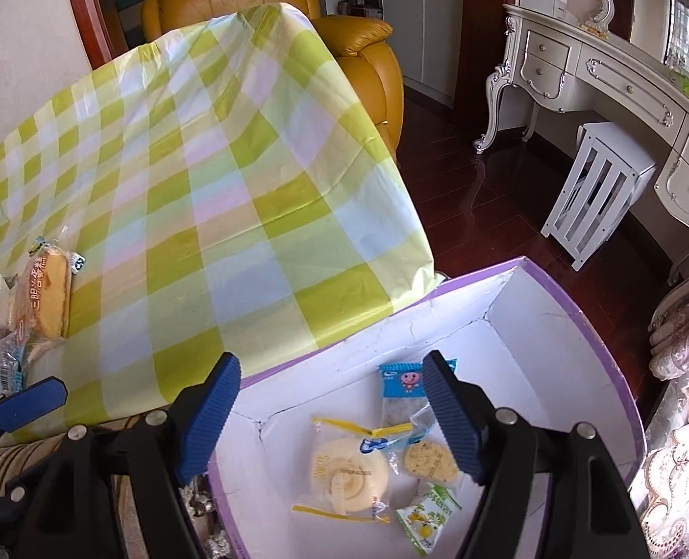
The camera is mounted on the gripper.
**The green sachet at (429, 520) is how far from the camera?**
0.192 m

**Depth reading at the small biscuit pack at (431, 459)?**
0.239 m

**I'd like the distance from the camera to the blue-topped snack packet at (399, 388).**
0.266 m

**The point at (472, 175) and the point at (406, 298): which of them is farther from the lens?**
The point at (472, 175)

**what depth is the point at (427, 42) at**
1.414 m

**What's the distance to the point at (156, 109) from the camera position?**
0.380 m

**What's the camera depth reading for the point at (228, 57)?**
0.349 m

